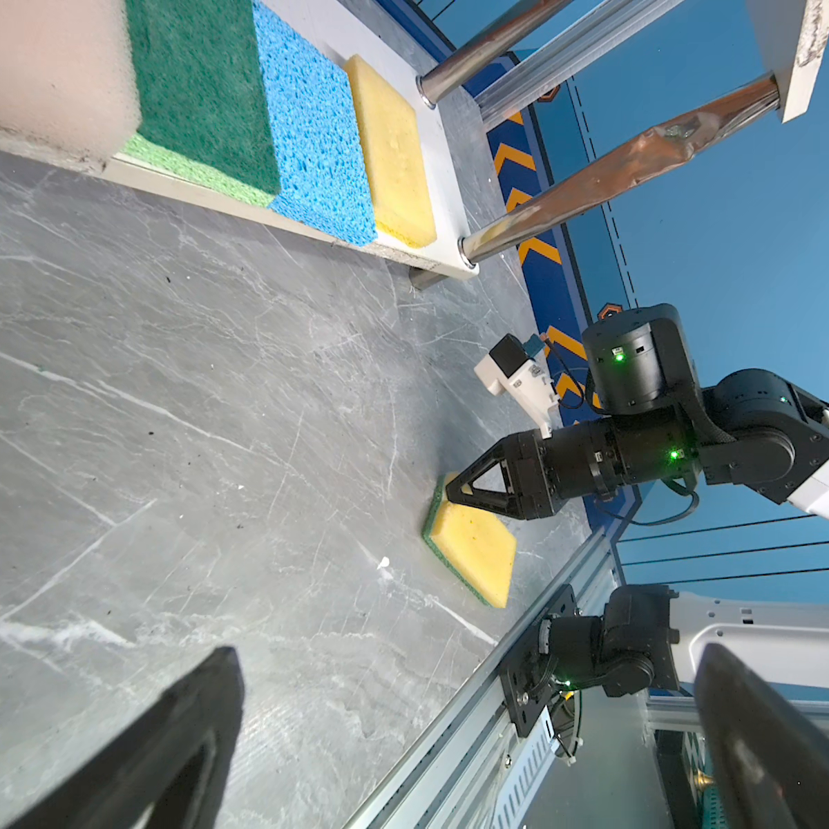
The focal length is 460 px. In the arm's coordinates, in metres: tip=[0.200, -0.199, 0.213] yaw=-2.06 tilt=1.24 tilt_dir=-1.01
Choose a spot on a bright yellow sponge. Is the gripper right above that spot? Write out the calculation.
Bright yellow sponge: at (389, 128)
Spot straight below the gripper: (61, 680)
Offset right in the picture ≈ 0.056 m
Offset up in the picture ≈ 0.341 m
Picture right, in the arm's axes = (cos(yaw), sin(yaw)) = (cos(-2.06), sin(-2.06)) = (-0.470, -0.883)
Picture up, in the arm's axes = (-sin(yaw), cos(yaw)) = (0.883, -0.470)
Move = offset right · picture right + offset up · picture up = 0.056 · (-0.470, -0.883) + 0.341 · (0.883, -0.470) = (0.275, -0.210) m
Goal = tip + move = (0.200, -0.199) + (0.275, -0.210) = (0.475, -0.409) m
Distance to move = √(0.275² + (-0.210)²) = 0.346 m
Lined up (within 0.02 m)? 0.346 ≥ 0.02, so no
